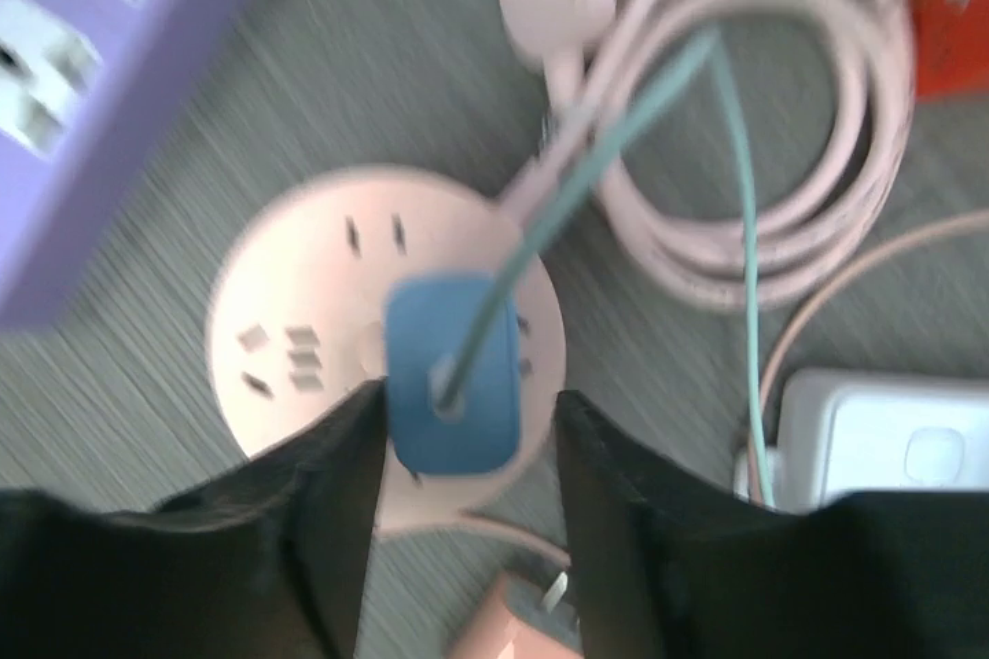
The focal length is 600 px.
What distance lies between the white power strip at (878, 431) and the tips of the gripper in centimeters? Return JSON.

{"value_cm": 11.3}

